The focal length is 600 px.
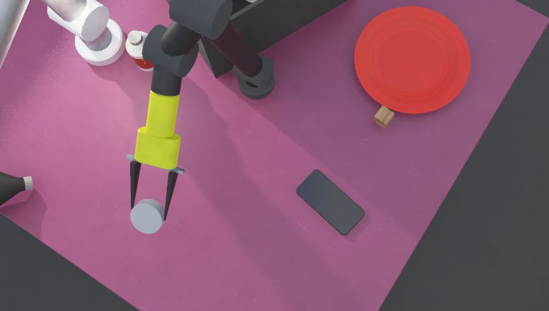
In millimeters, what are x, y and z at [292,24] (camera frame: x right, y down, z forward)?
(42, -300, 1375)

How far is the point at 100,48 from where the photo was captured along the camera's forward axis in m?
1.38

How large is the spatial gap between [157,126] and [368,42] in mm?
594

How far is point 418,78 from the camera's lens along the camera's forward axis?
4.502 feet

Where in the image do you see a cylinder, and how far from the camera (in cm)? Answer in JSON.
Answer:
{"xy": [147, 216], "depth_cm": 110.1}

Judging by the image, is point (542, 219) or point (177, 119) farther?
point (542, 219)

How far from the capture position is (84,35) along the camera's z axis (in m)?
1.26

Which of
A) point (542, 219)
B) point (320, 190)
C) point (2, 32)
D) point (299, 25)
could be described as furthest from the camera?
point (542, 219)

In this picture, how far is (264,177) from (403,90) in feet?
1.23

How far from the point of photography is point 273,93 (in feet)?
4.54

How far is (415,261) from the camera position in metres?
1.95

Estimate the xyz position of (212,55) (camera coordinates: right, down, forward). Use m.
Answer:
(-0.133, -0.213, 1.281)

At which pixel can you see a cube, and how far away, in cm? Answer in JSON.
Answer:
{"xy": [383, 116], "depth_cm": 132.4}

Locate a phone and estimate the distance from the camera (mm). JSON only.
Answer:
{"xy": [330, 202], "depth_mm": 1309}

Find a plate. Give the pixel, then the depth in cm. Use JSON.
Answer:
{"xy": [412, 59], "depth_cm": 138.3}

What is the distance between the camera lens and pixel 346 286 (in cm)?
127.3

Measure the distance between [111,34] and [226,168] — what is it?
0.41 m

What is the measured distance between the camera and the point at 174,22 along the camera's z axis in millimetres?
909

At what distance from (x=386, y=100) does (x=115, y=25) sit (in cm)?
65.2

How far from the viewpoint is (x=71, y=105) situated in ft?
4.59
